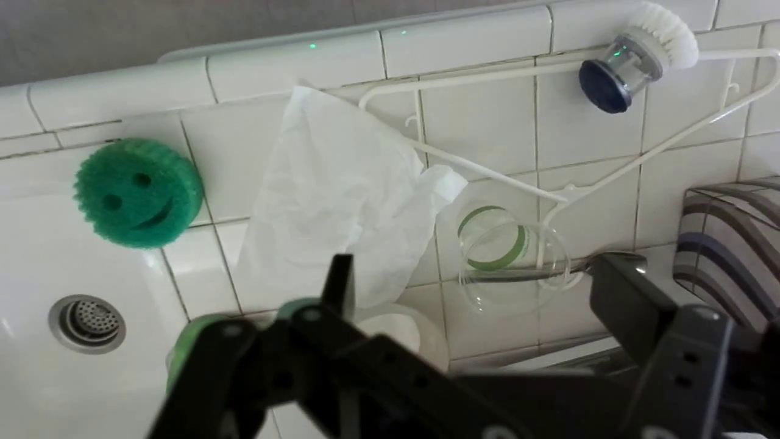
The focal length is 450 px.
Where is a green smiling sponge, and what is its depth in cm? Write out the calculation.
Location: (139, 194)
Endpoints: (96, 233), (177, 152)
Size in the image = sqrt((177 - 96)^2 + (233 - 152)^2) = 115 px
Actual size: about 10.2 cm
Depth = focal length * actual size / size in the image = 450 * 10.2 / 115 = 39.9 cm
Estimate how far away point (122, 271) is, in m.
0.465
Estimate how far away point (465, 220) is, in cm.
47.5
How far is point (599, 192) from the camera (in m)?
0.478
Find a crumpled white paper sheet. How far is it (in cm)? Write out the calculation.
Location: (342, 200)
Endpoints: (259, 189), (424, 252)
Size in the image = sqrt((424 - 259)^2 + (252 - 189)^2) = 177 px
Actual size: about 18.2 cm
Depth = focal length * actual size / size in the image = 450 * 18.2 / 177 = 46.3 cm
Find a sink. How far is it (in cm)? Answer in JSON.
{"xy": [36, 244], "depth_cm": 44.7}
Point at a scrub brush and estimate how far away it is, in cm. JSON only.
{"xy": [634, 61], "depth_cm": 38.4}
